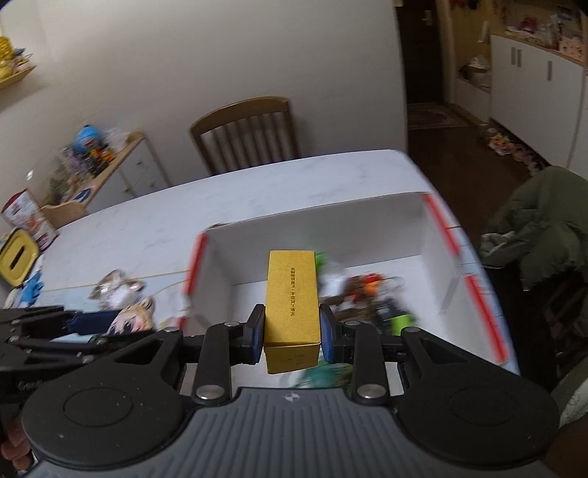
am i right that pixel 150,124 is further from camera than pixel 423,316
(yes/no) -> yes
What's the depth to the table @ 294,176? A rough figure will do. -> 0.57 m
Please determine how far apart the table @ 294,176 and the chair @ 246,132 are. A rough figure will do. -> 0.71 m
How far from the box @ 368,220 is pixel 199,286? A rough figure will do. -> 0.21 m
The box @ 368,220 is further than the rectangular gold carton @ 292,305 by how much? A rough figure will do. -> 0.18 m
From where this photo was taken, how far away is the chair @ 246,132? A rough figure will do. -> 1.14 m
I need the actual distance from pixel 150,124 to pixel 278,289, not the on-screen one. A rough figure will do. -> 1.36 m
How far into the scene is pixel 401,91, counting from the camera? A rough figure will do. -> 1.07 m
